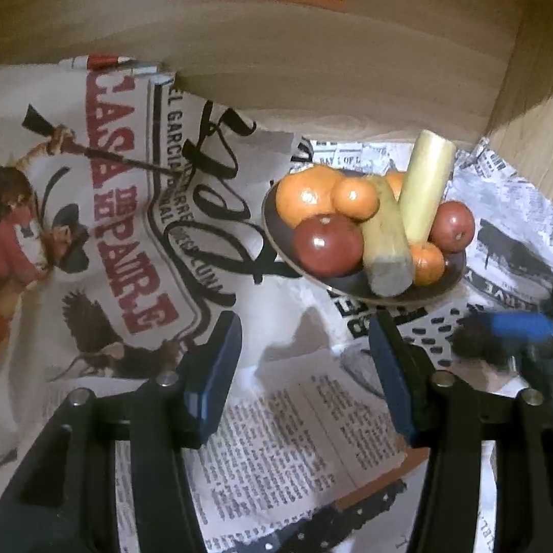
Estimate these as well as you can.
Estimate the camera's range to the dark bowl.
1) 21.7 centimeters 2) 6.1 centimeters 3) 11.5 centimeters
1) 21.7 centimeters
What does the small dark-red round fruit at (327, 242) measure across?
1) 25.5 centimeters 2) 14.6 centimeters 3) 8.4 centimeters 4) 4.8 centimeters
4) 4.8 centimeters
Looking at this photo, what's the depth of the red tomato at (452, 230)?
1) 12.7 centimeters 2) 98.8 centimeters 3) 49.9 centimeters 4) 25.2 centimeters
4) 25.2 centimeters
